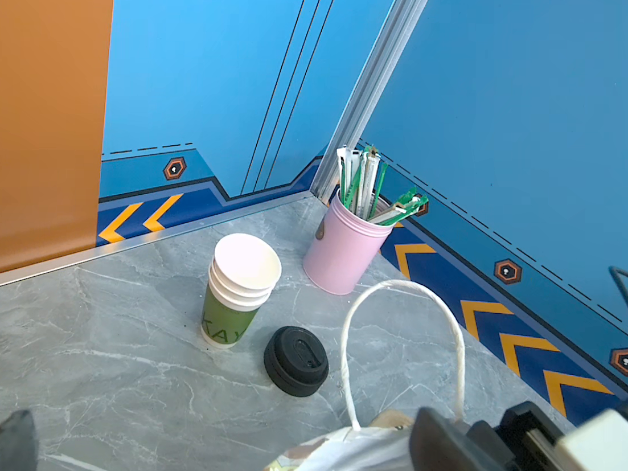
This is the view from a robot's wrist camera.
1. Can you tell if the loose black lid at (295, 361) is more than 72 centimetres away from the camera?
no
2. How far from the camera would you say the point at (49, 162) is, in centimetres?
~44.0 centimetres
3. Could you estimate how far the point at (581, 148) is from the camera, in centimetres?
~71.9 centimetres
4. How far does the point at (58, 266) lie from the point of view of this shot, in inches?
~20.1 inches
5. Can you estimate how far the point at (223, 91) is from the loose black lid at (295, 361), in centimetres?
~40.6 centimetres
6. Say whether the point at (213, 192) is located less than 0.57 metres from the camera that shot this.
no
